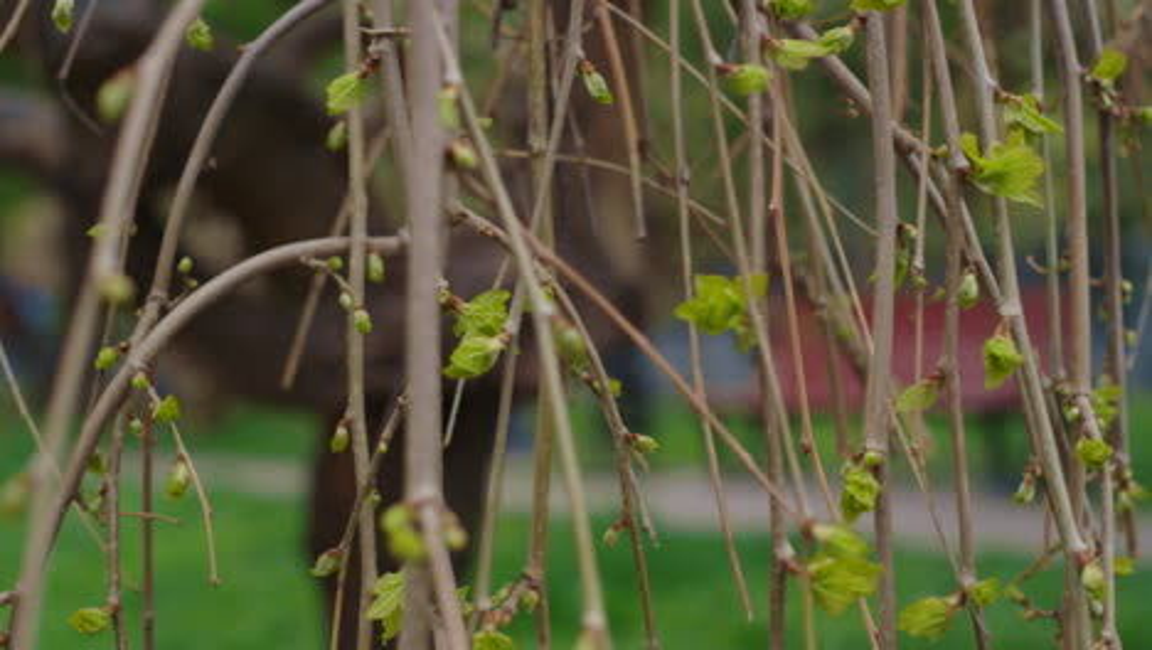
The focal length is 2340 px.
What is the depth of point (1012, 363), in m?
0.745
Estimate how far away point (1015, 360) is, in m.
0.744
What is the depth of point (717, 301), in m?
0.678
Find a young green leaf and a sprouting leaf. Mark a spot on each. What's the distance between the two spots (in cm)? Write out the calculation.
Young green leaf: pixel (1005, 168), depth ≈ 75.5 cm
Sprouting leaf: pixel (722, 306), depth ≈ 67.9 cm
Difference across the image ≈ 10.6 cm
Depth difference = 75.5 − 67.9 = 7.6 cm
Total distance = √(difference across the image² + depth difference²) = √(10.6² + 7.6²) = 13.0 cm
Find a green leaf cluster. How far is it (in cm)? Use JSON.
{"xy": [840, 569], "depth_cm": 66.3}
